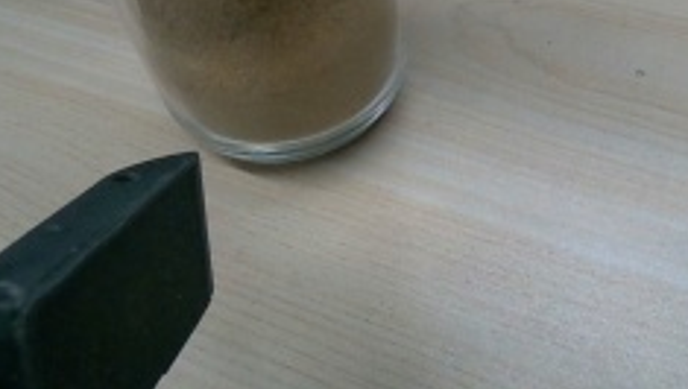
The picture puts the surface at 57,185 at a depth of 207 millimetres.
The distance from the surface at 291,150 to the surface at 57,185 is 73 millimetres.
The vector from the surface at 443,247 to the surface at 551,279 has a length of 29 millimetres.
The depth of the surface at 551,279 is 156 millimetres.
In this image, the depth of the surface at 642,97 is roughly 185 millimetres.
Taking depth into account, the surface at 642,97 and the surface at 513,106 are 41 millimetres apart.
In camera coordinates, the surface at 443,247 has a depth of 168 millimetres.
